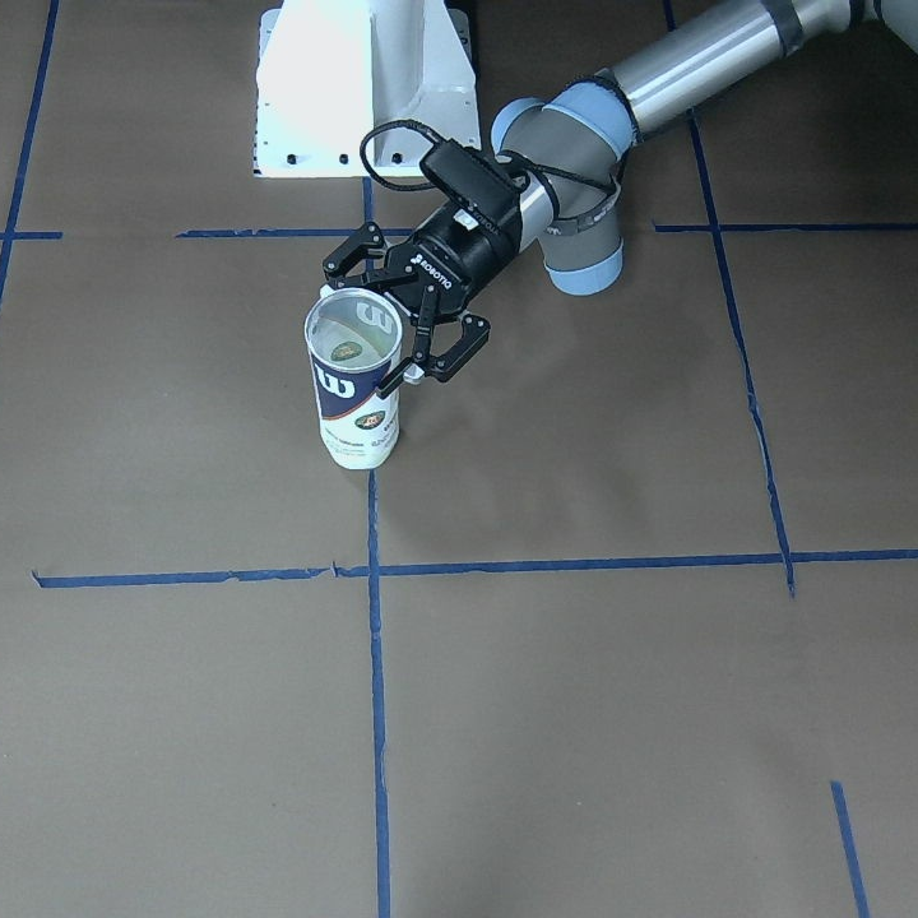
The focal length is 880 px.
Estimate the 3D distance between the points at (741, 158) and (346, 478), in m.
0.629
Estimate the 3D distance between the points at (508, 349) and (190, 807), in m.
0.537
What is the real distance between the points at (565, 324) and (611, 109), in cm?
25.9
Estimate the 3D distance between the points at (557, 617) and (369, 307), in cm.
33.3
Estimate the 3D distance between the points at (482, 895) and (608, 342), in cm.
56.0
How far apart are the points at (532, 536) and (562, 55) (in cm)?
65.4
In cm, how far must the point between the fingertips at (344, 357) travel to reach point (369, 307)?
4.8
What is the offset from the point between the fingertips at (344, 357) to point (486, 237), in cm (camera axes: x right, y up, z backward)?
11.6, 9.7, 0.6
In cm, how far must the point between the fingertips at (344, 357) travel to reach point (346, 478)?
18.1
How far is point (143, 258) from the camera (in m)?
0.967
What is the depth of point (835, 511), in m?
0.882
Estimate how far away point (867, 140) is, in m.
1.080
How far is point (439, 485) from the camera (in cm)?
87.6
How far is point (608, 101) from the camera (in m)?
0.748
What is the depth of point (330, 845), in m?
0.735
